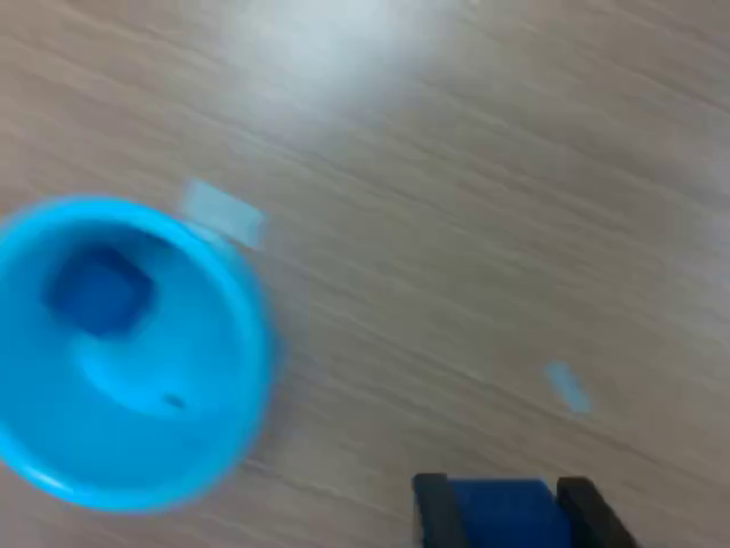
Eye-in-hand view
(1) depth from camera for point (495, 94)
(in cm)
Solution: 28.4cm.
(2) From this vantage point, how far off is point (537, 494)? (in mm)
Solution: 152mm.
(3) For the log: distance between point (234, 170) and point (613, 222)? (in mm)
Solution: 158mm.
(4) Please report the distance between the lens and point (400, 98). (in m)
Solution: 0.286m.
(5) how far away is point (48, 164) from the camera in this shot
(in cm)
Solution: 29.2cm.
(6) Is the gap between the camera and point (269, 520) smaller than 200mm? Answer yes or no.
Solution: No.
